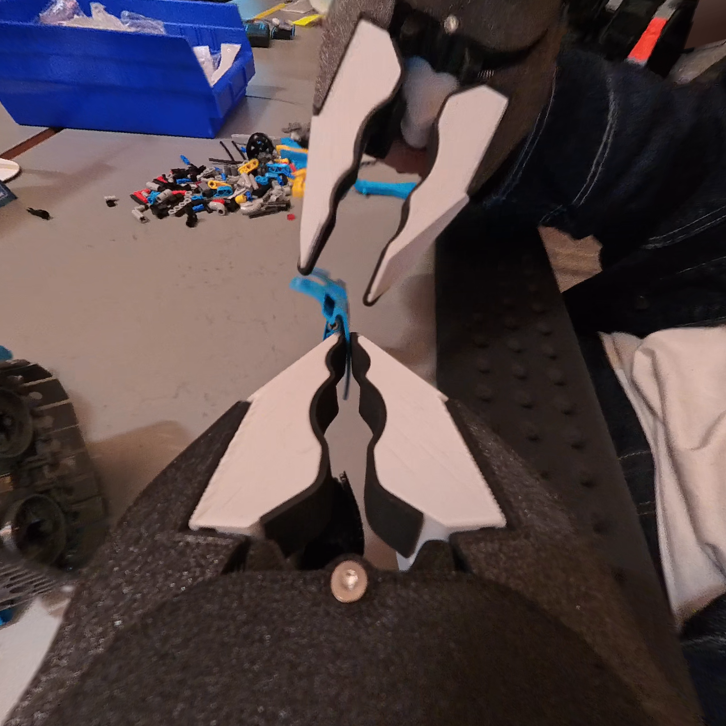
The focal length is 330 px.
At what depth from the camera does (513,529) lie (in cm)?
6.4

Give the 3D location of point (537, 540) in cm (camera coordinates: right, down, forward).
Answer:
(3.2, 3.3, 6.2)

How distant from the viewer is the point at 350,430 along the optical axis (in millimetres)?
206

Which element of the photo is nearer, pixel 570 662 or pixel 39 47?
pixel 570 662

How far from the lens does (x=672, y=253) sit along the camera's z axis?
0.276m

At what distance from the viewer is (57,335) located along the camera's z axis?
233 mm

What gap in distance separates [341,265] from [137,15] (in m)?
0.502

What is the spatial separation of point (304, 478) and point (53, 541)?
15.0 centimetres

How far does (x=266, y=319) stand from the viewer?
25.6cm

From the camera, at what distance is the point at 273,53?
0.728m

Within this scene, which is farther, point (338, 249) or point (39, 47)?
point (39, 47)

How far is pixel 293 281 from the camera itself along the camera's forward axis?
13.7 centimetres

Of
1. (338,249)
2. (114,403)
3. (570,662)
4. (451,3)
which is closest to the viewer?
(570,662)

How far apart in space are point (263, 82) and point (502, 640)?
0.800m

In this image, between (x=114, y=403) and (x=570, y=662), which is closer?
(x=570, y=662)

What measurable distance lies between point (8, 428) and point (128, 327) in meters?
0.124

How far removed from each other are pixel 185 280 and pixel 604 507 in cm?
32.6

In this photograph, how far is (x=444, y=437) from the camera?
0.083 metres

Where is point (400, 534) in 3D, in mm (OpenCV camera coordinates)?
(8, 37, 72)

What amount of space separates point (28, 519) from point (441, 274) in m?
0.290

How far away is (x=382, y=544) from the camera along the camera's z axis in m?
0.169

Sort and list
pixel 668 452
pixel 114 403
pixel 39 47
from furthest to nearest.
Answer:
pixel 39 47, pixel 668 452, pixel 114 403

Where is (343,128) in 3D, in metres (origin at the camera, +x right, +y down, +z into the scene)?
(-0.009, -0.100, 0.142)
